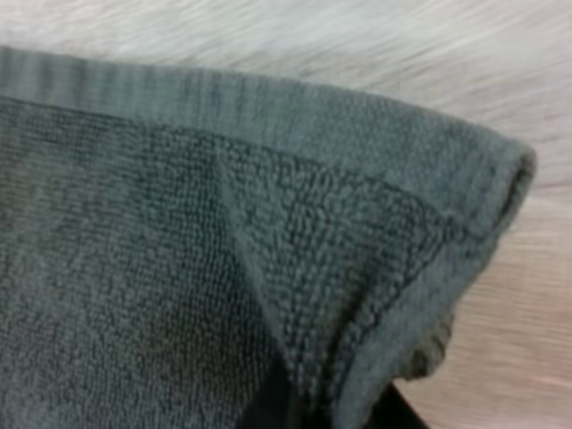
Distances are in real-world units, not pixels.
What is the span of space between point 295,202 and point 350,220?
1.4 cm

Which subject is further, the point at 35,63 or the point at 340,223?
the point at 35,63

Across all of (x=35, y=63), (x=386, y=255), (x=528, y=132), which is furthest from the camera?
(x=35, y=63)

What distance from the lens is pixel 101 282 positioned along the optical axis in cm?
15.4

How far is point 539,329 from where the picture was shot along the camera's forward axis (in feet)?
0.475

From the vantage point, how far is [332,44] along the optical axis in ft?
0.471

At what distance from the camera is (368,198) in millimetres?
119

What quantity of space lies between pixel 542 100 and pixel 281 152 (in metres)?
0.065

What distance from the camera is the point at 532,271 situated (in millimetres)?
142

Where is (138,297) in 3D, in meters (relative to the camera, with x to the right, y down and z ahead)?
(-0.042, 0.020, 0.149)

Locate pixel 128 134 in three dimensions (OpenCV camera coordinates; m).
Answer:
(-0.046, -0.025, 0.154)

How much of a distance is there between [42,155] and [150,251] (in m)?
0.048

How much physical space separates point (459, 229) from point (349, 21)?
0.206 ft

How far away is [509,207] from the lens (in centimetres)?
11.6

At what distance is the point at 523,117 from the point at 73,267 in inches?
5.04

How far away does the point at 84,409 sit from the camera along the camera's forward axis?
0.157 metres

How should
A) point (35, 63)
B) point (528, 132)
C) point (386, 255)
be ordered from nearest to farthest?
1. point (386, 255)
2. point (528, 132)
3. point (35, 63)

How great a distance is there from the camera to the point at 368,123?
124 mm

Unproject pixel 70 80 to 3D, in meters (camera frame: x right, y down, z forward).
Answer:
(-0.065, -0.041, 0.160)

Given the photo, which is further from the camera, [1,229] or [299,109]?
[1,229]

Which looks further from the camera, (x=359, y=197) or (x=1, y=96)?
(x=1, y=96)

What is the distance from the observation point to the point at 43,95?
6.43 inches

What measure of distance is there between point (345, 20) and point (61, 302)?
0.112 meters
